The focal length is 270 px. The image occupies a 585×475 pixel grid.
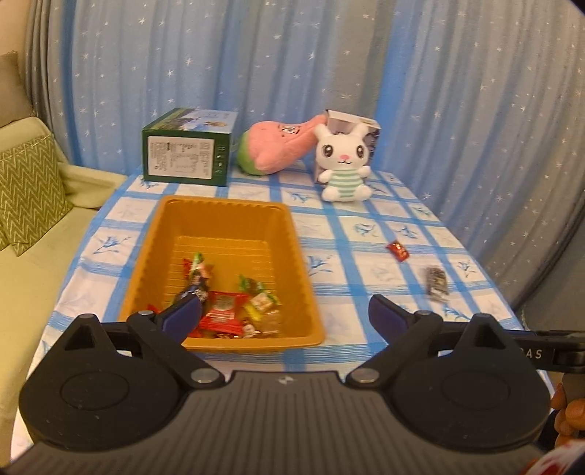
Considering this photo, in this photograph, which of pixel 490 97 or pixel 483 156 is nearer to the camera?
pixel 490 97

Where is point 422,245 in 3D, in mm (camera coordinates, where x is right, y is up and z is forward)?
(304, -31, 549)

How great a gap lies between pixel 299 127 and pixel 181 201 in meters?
0.381

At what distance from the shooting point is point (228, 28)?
2.343 ft

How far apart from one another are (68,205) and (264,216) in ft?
3.365

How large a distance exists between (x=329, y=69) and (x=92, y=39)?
3.292 ft

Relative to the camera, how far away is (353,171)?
0.600 meters

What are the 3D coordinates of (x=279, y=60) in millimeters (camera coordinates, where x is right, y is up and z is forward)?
(-17, 547, 756)

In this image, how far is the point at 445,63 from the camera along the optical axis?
0.639 m

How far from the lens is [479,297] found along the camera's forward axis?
0.435m

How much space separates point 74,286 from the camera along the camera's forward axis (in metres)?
0.305

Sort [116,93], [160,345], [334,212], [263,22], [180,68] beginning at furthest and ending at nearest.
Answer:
[116,93] > [180,68] > [263,22] > [334,212] > [160,345]

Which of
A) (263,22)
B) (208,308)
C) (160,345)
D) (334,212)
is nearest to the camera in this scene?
(160,345)

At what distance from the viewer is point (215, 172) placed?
58.7cm

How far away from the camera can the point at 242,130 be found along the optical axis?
880mm

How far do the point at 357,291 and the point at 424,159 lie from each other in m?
0.658

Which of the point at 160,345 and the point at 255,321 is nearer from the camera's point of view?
the point at 160,345

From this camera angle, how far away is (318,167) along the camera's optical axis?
26.42 inches

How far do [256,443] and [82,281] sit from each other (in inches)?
15.96

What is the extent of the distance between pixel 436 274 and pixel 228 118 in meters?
0.611

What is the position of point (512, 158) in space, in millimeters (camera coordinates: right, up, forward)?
(894, 288, 768)

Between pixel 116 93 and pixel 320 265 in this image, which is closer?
pixel 320 265

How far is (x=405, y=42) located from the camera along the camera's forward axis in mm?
669
